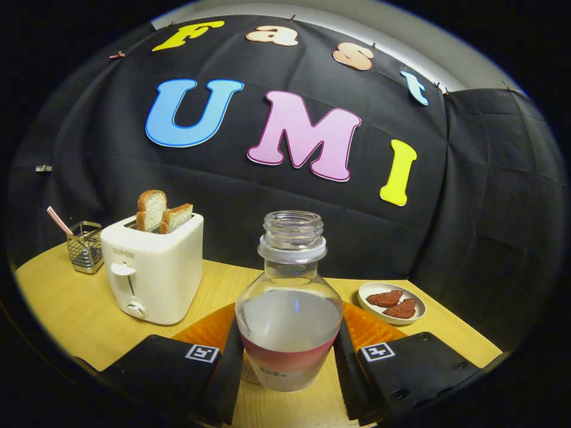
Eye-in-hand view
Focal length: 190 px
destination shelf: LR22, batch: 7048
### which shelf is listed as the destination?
the destination shelf is LR22.

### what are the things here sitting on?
they're on a light wooden table.

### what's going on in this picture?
a gripper is holding a clear plastic bottle over a table with a toaster, a small dish of reddish-brown food and a wire basket, in front of a black curtain with colourful letters on it.

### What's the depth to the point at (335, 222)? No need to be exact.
649 mm, roughly.

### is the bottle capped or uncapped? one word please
uncapped

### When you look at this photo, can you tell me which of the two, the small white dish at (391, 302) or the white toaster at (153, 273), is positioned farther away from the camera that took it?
The small white dish.

